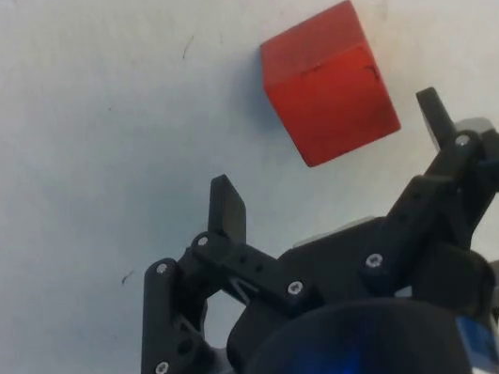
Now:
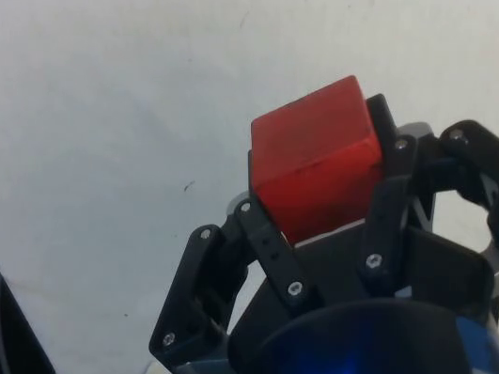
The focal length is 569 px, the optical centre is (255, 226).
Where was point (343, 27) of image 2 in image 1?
hidden
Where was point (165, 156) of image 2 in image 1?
[90, 240]
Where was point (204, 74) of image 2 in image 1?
[134, 129]
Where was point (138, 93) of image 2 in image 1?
[38, 159]
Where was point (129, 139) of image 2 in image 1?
[33, 221]
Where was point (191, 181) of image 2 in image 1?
[130, 270]
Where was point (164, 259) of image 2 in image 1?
[104, 365]
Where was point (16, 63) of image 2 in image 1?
out of view
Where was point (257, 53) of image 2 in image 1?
[211, 96]
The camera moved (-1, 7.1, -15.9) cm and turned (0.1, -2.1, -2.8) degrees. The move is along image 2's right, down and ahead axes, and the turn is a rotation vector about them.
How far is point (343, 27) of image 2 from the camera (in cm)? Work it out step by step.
Same point in image 1: hidden, so can't triangulate
Depth ≈ 45.4 cm
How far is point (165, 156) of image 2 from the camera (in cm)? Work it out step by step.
Same point in image 1: (90, 240)
Lens distortion: small
With the camera's turn undone = (90, 240) rotated by (-0.1, 2.1, 2.8) degrees = (112, 233)
Parallax in y = 233 − 156 = 77 px
Pixels from centre = 233 − 226 = 7 px
Depth = (focal length × move down − pixels from centre × move ahead) / parallax = (569 × 7.1 − 7 × (-15.9)) / 77 = (4039.9 − (-111.3)) / 77 = 4151.2 / 77 = 53.9 cm
